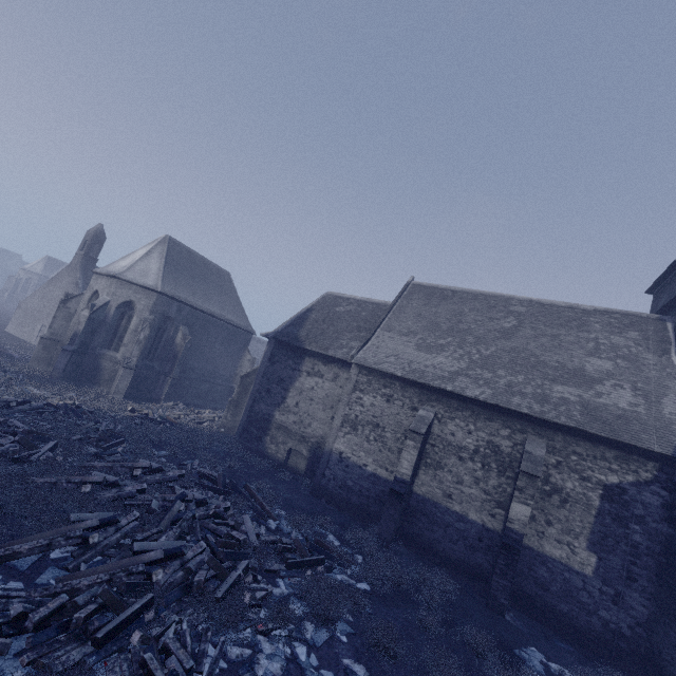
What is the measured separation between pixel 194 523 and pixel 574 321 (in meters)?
18.1

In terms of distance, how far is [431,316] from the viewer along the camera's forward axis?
1898 centimetres

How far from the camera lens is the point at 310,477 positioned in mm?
17953

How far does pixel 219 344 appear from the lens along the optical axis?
1130 inches

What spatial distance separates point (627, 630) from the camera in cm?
1079

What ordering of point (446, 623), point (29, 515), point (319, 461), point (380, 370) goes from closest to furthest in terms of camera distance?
1. point (29, 515)
2. point (446, 623)
3. point (380, 370)
4. point (319, 461)

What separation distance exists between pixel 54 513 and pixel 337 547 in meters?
8.04

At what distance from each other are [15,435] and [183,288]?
1596 centimetres

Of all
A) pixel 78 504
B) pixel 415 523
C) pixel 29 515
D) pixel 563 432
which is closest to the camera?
pixel 29 515

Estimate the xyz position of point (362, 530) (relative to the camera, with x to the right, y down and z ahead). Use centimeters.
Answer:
(100, 780, 1367)

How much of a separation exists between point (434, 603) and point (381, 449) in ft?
20.7

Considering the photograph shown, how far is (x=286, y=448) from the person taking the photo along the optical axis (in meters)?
19.0

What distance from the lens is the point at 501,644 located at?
9.75 metres

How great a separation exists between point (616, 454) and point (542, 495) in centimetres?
294

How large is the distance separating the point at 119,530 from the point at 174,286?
1972cm

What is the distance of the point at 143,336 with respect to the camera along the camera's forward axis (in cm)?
2206

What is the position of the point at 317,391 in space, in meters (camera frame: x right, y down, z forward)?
(-1.16, 3.01, 19.05)

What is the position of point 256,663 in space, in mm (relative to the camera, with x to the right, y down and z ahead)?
(-1536, 6116, 6344)

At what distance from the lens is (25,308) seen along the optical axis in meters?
34.4

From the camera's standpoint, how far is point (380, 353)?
1762cm

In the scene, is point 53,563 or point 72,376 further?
point 72,376

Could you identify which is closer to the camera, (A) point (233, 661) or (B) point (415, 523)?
(A) point (233, 661)
